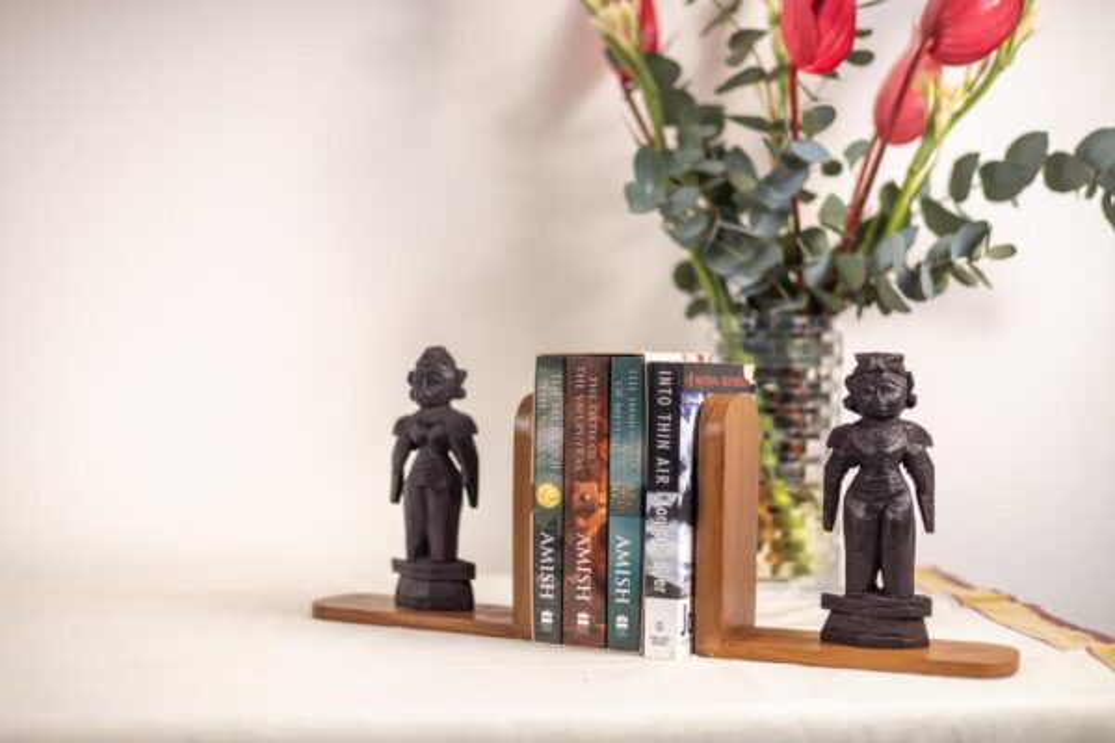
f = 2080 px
Operator: How long is the book at pixel <673, 496> physically? Measure in m. Use a full sentence.
Robot: At its longest, the book at pixel <673, 496> measures roughly 0.20 meters.
Operator: Planning a pinch grasp on the book spine at pixel <627, 506>: how wide is it? Measure in m. Use a full sentence.
Robot: Side to side, the width of the book spine at pixel <627, 506> is about 0.02 meters.
Operator: Kindly provide the distance between the stack of books at pixel <617, 498> and the book at pixel <673, 496>. Measure in m. Use a full sentence.
Robot: The distance of the stack of books at pixel <617, 498> from the book at pixel <673, 496> is about 0.04 meters.
Operator: The dark wooden figurine at pixel <878, 509> width? Measure in m. Use a full sentence.
Robot: The dark wooden figurine at pixel <878, 509> is roughly 0.07 meters across.
Operator: camera to the wooden bookend at pixel <738, 571> distance pls
Measure in m. Use a full sentence.
Robot: The distance from the camera to the wooden bookend at pixel <738, 571> comes out to 1.41 meters.
Operator: Before I pick it up, is the stack of books at pixel <617, 498> wider than 0.07 meters? Yes or no?
Robot: Yes.
